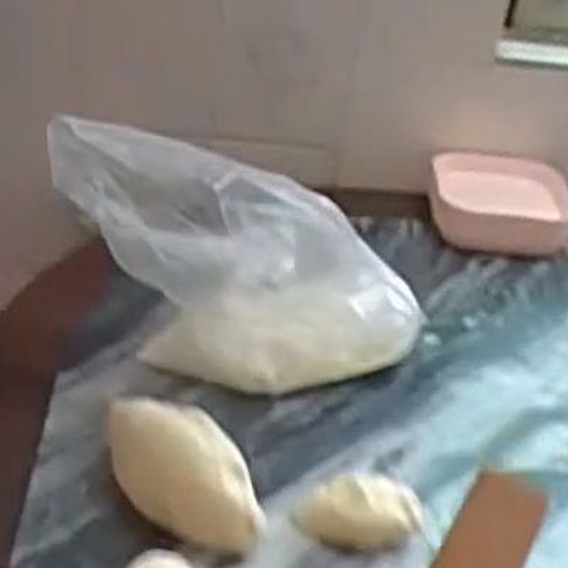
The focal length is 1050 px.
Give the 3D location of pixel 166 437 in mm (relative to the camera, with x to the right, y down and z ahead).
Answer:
(-85, 111, 758)

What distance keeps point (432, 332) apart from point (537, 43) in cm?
46.2

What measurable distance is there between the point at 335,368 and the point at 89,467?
0.244 metres

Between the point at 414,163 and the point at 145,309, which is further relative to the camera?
the point at 414,163

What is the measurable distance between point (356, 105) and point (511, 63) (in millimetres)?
197

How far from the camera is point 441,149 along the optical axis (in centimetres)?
131.2

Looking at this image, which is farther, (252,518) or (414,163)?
(414,163)

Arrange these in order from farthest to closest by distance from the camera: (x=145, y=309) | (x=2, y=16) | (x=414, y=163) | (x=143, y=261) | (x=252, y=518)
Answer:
(x=414, y=163), (x=2, y=16), (x=145, y=309), (x=143, y=261), (x=252, y=518)

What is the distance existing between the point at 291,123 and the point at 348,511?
0.643 metres

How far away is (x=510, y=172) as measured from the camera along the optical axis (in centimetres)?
135.7

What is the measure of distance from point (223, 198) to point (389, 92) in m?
0.485

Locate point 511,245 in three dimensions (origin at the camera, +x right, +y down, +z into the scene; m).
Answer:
(0.260, -0.043, 1.226)

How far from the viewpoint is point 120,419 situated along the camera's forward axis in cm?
78.8

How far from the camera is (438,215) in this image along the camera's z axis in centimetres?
125.4

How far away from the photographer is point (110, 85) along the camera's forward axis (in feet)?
4.181

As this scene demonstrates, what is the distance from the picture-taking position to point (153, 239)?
0.853m

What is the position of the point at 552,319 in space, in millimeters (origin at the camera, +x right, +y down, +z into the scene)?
(279, 38, 1104)

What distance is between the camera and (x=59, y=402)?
88.3 cm

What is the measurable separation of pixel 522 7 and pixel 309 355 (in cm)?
60.6

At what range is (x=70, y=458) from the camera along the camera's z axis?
814 mm

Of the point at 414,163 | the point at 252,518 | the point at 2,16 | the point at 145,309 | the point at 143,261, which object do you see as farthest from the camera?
the point at 414,163

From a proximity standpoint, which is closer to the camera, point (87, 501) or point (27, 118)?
point (87, 501)

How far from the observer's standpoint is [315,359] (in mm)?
916
